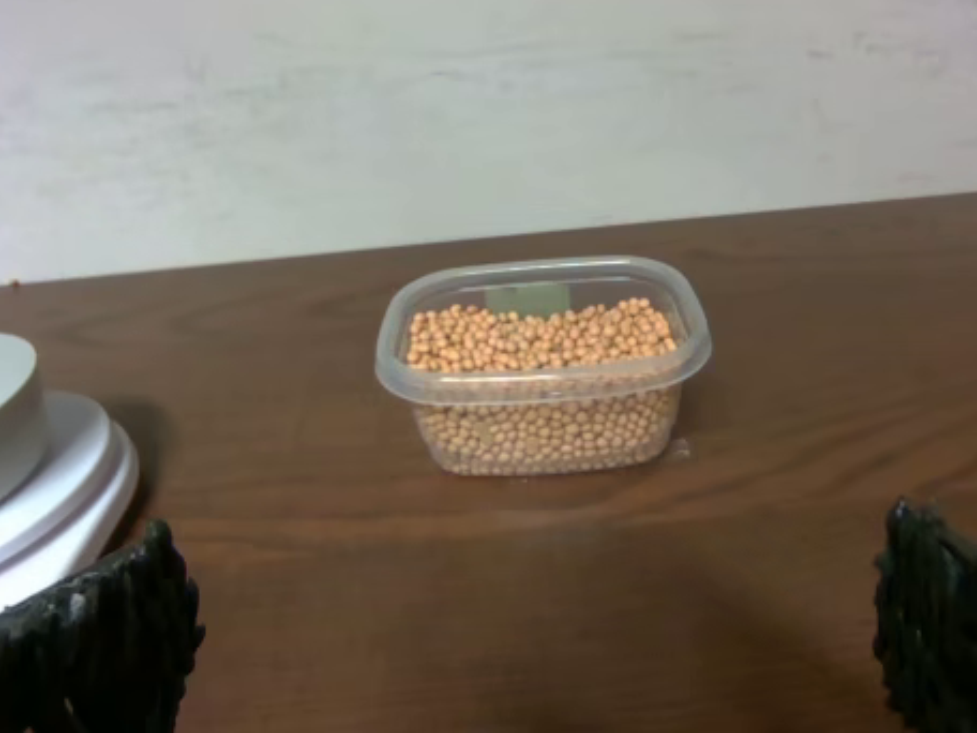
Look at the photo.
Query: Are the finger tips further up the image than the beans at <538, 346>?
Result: No.
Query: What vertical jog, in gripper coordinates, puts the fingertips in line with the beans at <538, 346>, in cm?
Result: Move 8.2 centimeters down.
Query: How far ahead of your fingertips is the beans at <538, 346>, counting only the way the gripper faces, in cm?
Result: Something like 26.2 centimeters.
